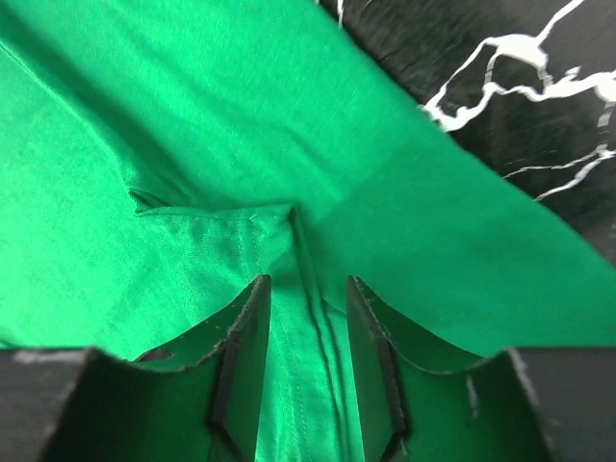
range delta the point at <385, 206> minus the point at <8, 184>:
-6.7 centimeters
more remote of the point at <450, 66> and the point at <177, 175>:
The point at <177, 175>
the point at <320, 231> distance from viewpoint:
16.6 centimeters
